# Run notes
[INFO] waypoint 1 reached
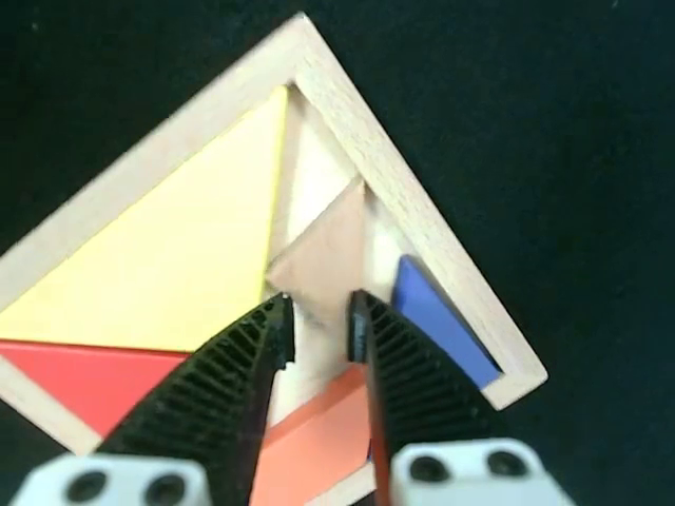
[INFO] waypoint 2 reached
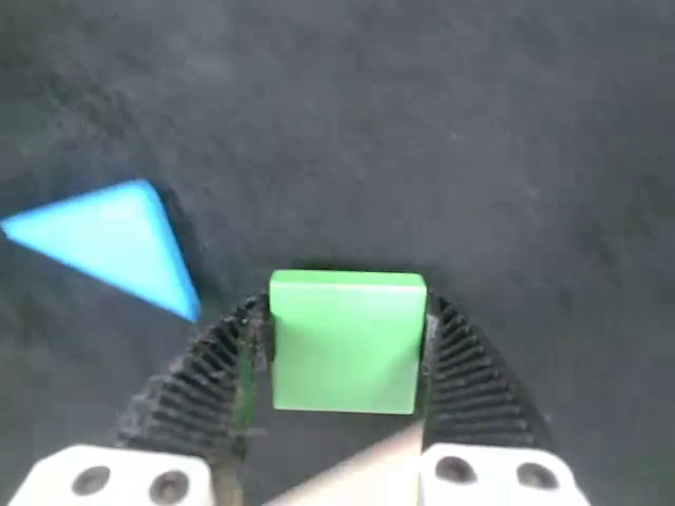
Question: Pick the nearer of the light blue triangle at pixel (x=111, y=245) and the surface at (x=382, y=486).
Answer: the light blue triangle at pixel (x=111, y=245)

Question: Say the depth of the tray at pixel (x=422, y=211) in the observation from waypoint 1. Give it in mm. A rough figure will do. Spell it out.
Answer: one hundred twenty-nine millimetres

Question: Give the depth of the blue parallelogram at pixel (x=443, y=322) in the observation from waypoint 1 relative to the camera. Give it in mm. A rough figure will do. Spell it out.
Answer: one hundred forty-two millimetres

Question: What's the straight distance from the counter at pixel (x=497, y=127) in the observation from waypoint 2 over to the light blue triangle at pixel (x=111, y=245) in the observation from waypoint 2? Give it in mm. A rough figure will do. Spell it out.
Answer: one hundred one millimetres

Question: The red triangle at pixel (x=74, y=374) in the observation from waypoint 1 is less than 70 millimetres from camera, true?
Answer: no

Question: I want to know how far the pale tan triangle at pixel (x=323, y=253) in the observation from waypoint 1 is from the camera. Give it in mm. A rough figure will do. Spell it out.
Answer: one hundred thirty millimetres

